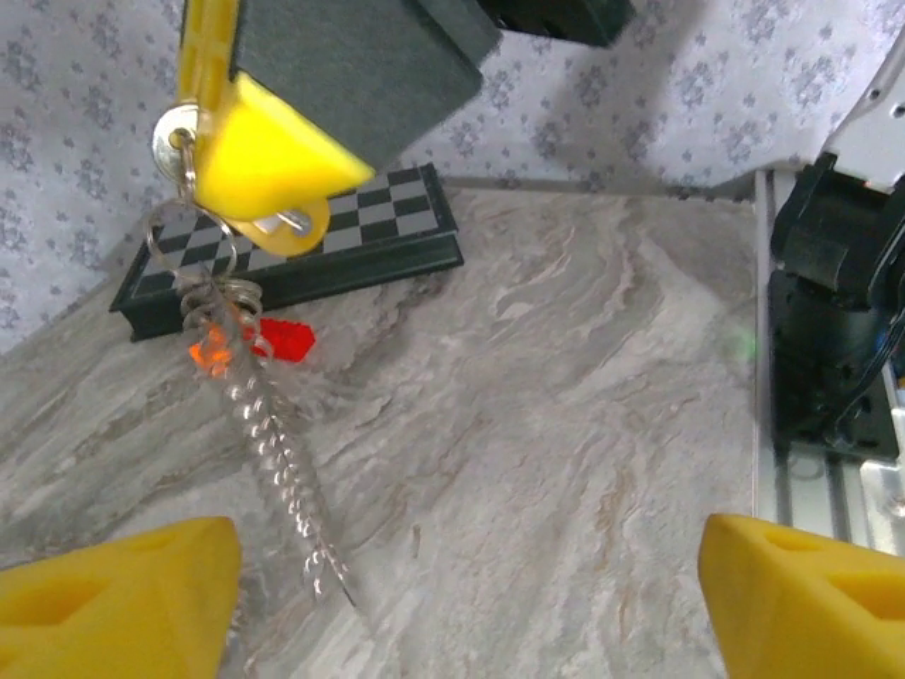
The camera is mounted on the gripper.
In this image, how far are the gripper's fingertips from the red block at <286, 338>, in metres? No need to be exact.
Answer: Around 0.44 metres, I'd say.
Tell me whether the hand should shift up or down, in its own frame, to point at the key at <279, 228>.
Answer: In the gripper's frame, the vertical direction toward the key at <279, 228> is up.
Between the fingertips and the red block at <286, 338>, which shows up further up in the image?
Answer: In the image, the red block at <286, 338> appears further up.
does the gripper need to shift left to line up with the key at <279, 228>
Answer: Yes.
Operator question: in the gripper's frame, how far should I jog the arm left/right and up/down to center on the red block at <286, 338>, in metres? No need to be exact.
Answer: Move the gripper 0.16 metres to the left and 0.14 metres down.
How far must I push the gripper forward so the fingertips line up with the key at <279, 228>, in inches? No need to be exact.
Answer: About 3 inches.
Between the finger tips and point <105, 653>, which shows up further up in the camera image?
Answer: In the camera image, the finger tips appear further up.
